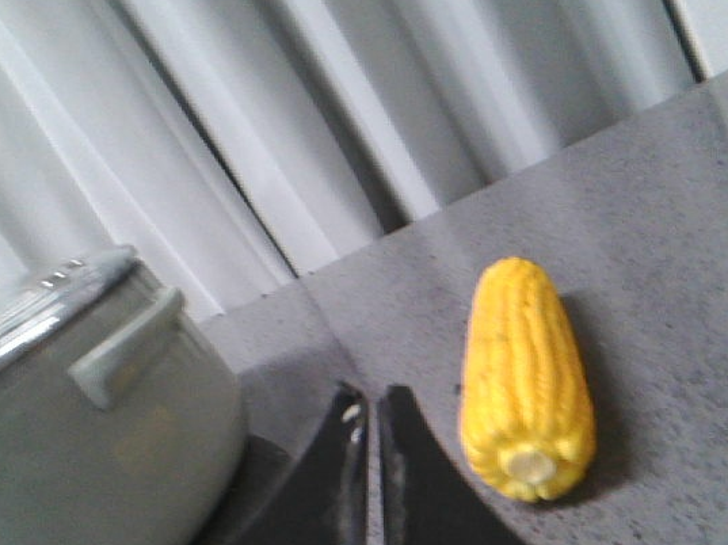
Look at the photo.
Question: Describe the corn's position with the gripper's fingertips as the reference point: three values x, y, z in millimetres, camera axes x right, y up, z forward.
Answer: (57, -30, 125)

